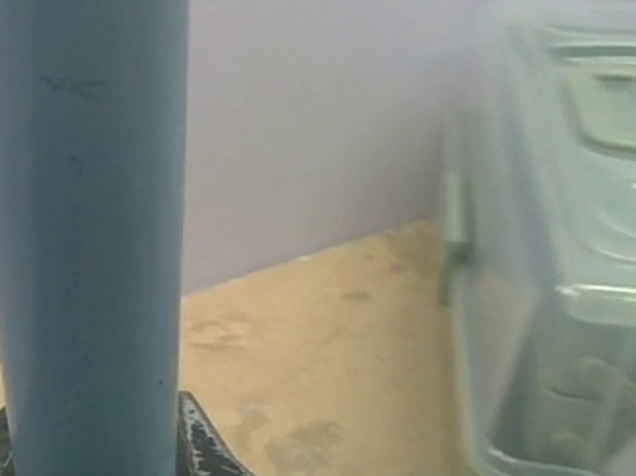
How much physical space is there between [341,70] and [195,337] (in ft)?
0.779

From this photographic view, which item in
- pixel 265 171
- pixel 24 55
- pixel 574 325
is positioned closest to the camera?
pixel 24 55

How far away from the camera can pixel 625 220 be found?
41.7cm

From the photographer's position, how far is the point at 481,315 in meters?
0.470

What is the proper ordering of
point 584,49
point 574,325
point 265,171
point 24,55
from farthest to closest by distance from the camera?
point 265,171
point 584,49
point 574,325
point 24,55

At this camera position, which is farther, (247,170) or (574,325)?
(247,170)

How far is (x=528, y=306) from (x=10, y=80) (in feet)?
1.163

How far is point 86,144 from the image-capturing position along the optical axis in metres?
0.065

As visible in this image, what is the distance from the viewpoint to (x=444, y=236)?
557 millimetres

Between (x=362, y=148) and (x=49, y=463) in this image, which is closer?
(x=49, y=463)

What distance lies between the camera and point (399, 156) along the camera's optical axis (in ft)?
2.489

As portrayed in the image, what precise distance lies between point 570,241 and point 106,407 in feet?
1.149

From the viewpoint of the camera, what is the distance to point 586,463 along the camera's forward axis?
405 mm

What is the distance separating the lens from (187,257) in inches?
26.46

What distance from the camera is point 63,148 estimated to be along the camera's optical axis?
2.55 inches

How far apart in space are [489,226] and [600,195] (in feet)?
0.232

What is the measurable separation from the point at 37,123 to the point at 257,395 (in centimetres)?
54.8

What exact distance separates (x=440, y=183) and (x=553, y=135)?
1.040 ft

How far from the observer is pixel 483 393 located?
1.413ft

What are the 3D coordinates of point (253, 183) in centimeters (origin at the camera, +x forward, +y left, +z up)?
(67.7, 5.4, 4.3)

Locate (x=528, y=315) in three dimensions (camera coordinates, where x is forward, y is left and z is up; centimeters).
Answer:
(39.4, -9.0, -3.5)

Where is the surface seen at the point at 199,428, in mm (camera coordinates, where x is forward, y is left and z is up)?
(120, 17, -28)
